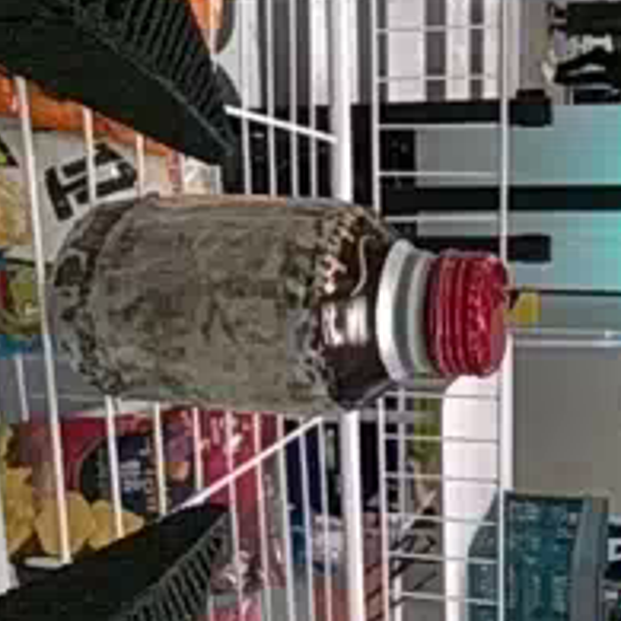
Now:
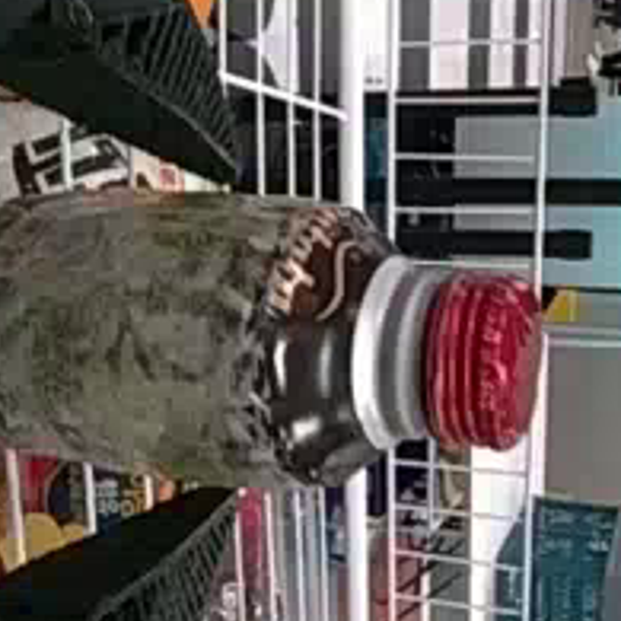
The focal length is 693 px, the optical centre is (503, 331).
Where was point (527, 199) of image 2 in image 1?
[491, 206]
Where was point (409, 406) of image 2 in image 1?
[418, 349]
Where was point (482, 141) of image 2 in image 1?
[443, 154]
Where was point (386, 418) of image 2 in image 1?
[402, 359]
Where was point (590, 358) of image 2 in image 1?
[553, 357]
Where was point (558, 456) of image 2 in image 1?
[526, 455]
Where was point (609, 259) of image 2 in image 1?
[568, 262]
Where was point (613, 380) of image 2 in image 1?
[575, 378]
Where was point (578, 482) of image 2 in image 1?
[544, 479]
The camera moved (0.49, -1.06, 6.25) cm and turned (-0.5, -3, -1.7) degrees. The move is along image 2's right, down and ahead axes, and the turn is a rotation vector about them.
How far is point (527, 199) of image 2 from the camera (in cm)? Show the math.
In image 1: (491, 206)
Lens distortion: small
Without the rotation = (491, 206) rotated by (0.5, 3, 1.7) degrees = (531, 200)
Shift in x = 531 - 527 = 4 px, too small to triangulate
Estimated depth ≈ 125.5 cm
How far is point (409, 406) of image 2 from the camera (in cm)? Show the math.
In image 1: (418, 349)
Lens distortion: small
Without the rotation = (418, 349) rotated by (0.5, 3, 1.7) degrees = (454, 341)
Shift in y = 341 - 406 = -65 px
Pixels from centre = 341 - 331 = 10 px
Depth = (focal length * move down - pixels from centre * move ahead) / shift = (693 * (-1.06) - 10 * 6.25) / (-65) = (-734.58 - 62.5) / (-65) = -797.08 / (-65) = 12.3 cm
